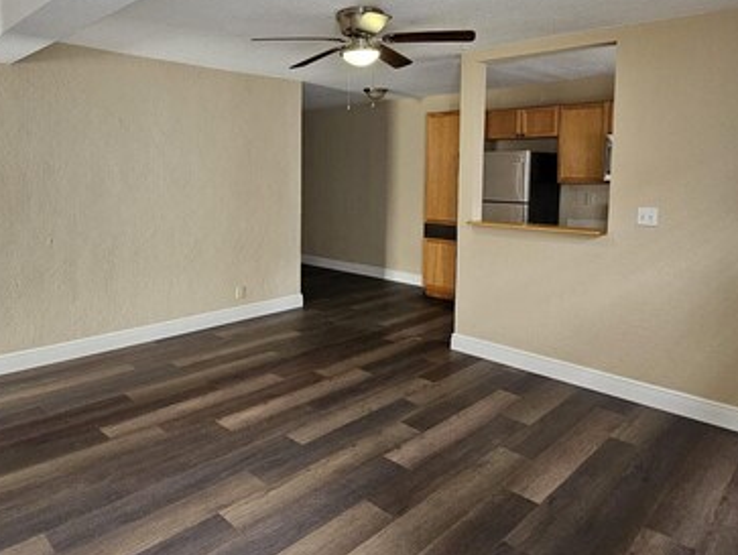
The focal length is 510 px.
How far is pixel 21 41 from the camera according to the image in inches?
105

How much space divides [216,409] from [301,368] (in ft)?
2.65

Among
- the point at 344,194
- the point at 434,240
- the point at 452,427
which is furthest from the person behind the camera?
the point at 344,194

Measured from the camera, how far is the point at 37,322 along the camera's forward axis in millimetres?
3646

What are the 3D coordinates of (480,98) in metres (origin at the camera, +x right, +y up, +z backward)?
(0.86, 1.41, -3.91)

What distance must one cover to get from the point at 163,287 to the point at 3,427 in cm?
172

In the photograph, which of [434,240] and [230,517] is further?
[434,240]

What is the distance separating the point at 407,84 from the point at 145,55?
2.60 metres

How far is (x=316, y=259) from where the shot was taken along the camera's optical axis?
7728 mm

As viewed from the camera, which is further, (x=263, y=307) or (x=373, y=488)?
(x=263, y=307)

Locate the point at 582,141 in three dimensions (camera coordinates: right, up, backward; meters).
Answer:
(1.88, 1.25, -4.60)

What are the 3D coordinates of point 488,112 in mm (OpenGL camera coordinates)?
(1208, 1718, -5166)

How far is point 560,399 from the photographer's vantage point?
348 centimetres

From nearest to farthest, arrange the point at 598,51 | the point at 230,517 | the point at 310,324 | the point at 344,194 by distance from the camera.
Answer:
the point at 230,517 → the point at 598,51 → the point at 310,324 → the point at 344,194

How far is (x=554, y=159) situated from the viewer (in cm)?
492

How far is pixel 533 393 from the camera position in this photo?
356cm

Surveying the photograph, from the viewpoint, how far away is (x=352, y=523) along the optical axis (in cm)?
224

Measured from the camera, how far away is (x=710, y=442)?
305cm

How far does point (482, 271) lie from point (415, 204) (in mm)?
2614

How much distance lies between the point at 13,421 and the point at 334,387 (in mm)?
1902

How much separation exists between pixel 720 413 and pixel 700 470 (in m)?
0.63

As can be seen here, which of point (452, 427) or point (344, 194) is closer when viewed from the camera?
point (452, 427)

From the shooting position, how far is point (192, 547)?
2.05 meters
